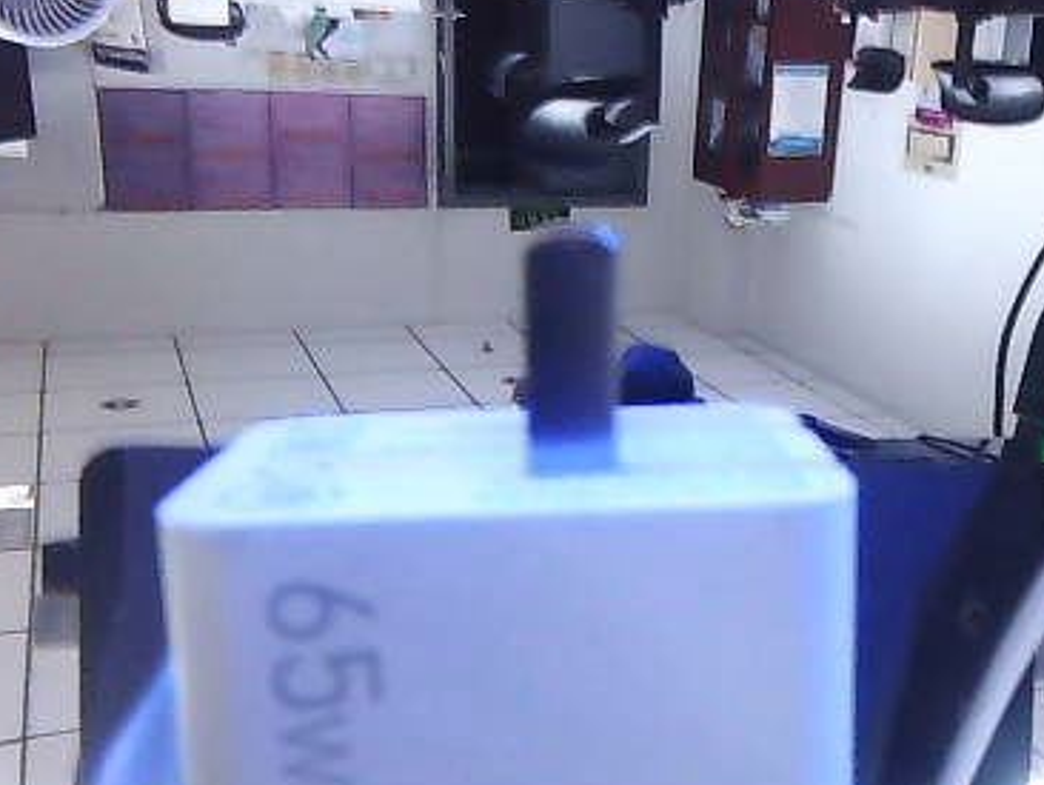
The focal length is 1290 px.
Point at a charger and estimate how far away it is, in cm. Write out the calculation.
Pixel: (509, 732)
Opposite edges: (175, 665), (854, 665)
Size in the image = 854 - 175 = 679 px
True size ≈ 4.1 cm
Distance from the camera = focal length · true size / size in the image = 1290 · 4.1 / 679 = 7.8 cm
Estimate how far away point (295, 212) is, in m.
5.854
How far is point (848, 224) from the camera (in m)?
5.877
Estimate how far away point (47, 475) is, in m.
4.444
